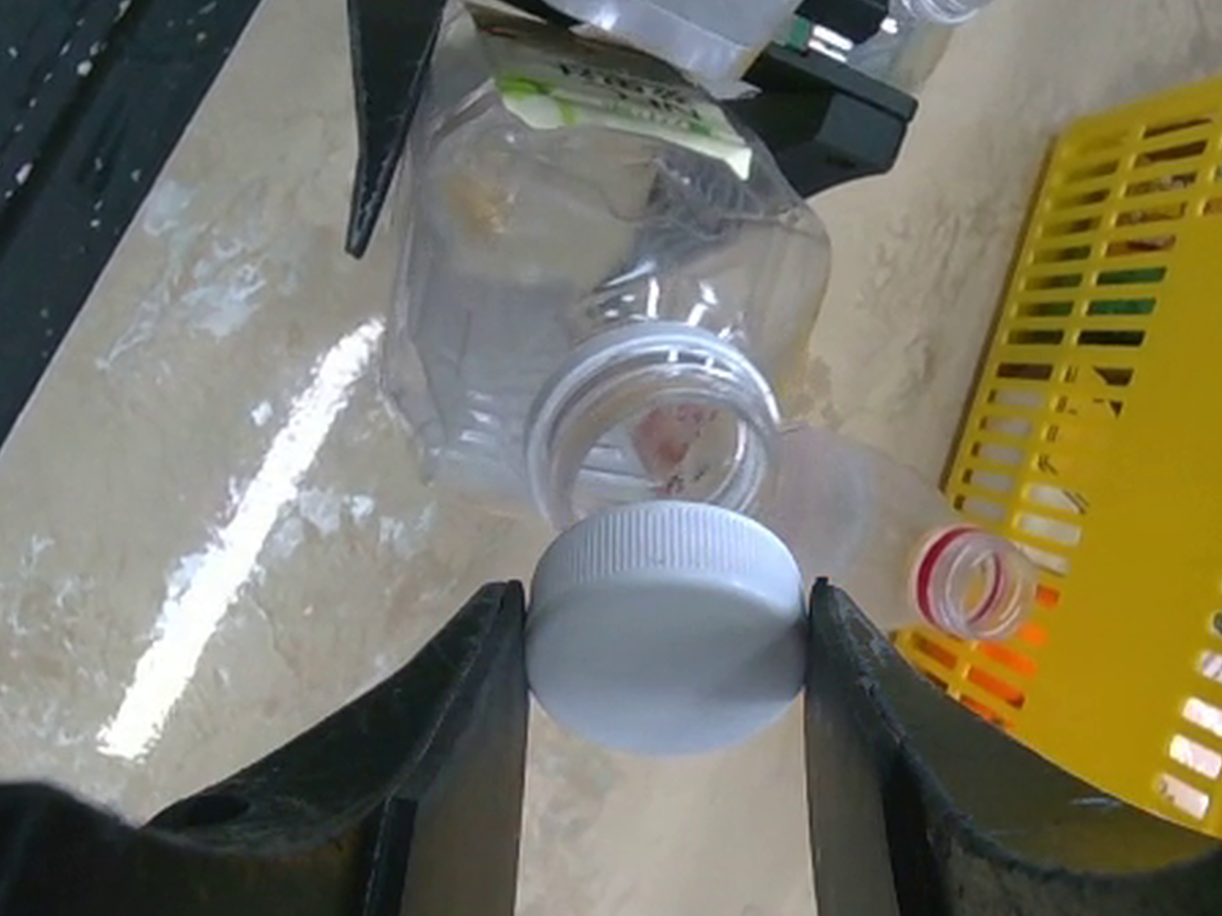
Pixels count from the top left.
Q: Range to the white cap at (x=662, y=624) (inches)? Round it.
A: The camera depth at the white cap at (x=662, y=624) is 6 inches.
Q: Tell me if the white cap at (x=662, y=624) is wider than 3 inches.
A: no
